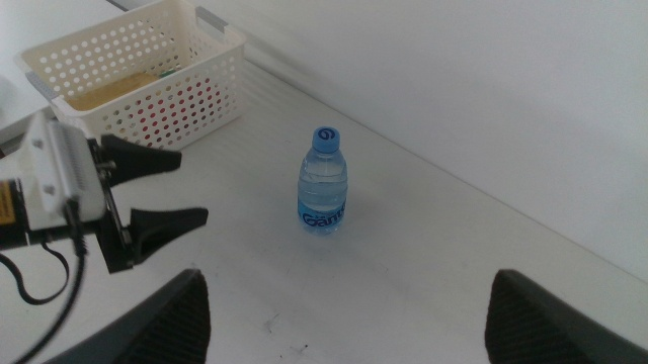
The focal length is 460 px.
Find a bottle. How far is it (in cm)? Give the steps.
Pixel: (323, 192)
Opposite edges: (298, 179), (347, 179)
Span in pixels = 347 - 298 = 49 px
Real span ≈ 6.2 cm
Distance = focal length × real span / span in pixels = 460 × 6.2 / 49 = 58.2 cm
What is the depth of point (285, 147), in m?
0.739
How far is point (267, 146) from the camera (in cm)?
73.8
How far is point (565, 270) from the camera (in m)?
0.617
